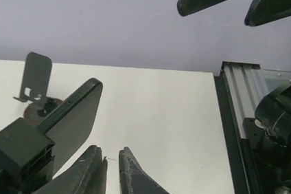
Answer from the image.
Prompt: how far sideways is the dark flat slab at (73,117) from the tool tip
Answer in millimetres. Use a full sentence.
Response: Taken left-right from the claw, the dark flat slab at (73,117) is located 26mm left.

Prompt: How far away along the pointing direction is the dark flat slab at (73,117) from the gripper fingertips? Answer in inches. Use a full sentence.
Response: The remaining forward travel before the fingers are even with the dark flat slab at (73,117) is 1.5in.

